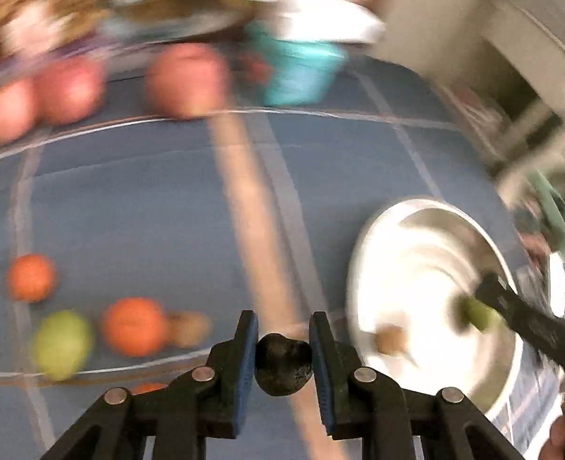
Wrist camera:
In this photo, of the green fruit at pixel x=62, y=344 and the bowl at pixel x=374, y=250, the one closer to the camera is the green fruit.
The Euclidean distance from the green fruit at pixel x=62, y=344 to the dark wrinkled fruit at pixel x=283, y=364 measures 144 mm.
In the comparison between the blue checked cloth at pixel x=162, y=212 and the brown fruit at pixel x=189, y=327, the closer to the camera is the brown fruit.
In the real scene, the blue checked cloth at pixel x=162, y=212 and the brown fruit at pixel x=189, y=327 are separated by 96 mm, point to point.
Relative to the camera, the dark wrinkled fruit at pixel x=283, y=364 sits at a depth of 103 mm.
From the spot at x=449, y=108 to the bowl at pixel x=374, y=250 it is 438 mm.
